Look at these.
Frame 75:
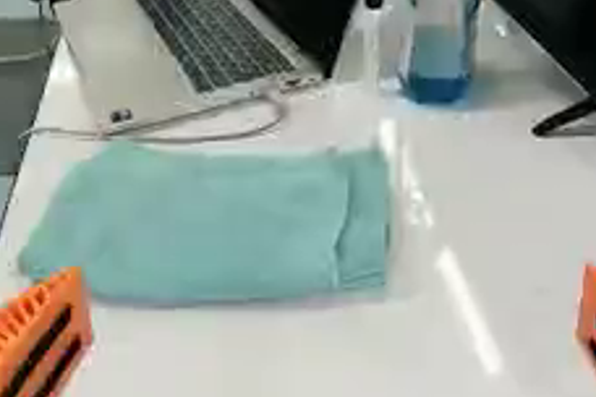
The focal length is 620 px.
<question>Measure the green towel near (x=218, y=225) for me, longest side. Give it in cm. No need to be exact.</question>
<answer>24</answer>
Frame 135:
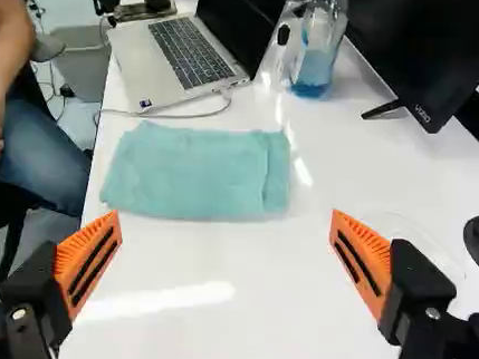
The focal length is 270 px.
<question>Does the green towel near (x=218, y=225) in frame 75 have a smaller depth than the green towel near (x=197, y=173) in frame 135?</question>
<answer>No.</answer>
